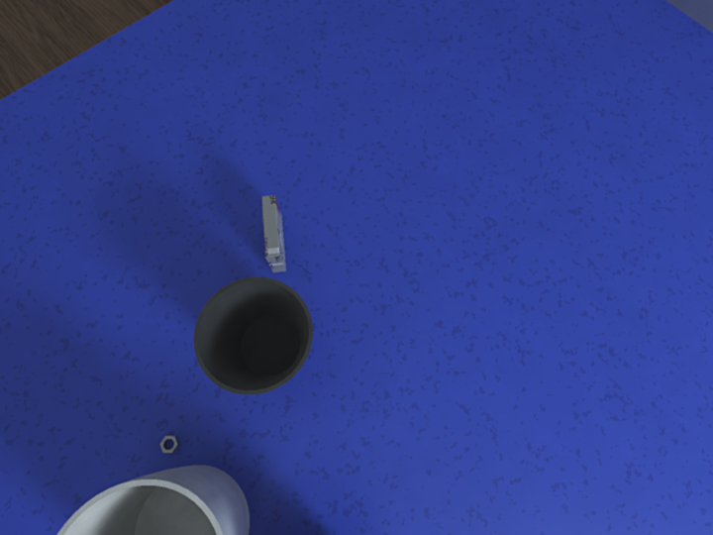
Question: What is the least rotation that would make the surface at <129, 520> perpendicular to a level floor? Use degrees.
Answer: 7

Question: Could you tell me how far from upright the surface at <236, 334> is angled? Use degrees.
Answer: 10

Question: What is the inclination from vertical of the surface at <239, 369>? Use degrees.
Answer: 10

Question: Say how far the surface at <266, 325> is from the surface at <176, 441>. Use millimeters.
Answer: 121

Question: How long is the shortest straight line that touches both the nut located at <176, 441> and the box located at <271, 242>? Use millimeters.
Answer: 166

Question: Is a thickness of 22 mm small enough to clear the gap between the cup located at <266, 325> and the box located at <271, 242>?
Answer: yes

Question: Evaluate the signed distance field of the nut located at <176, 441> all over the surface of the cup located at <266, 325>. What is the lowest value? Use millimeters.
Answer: 76

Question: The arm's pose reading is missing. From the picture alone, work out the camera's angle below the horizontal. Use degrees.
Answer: 72

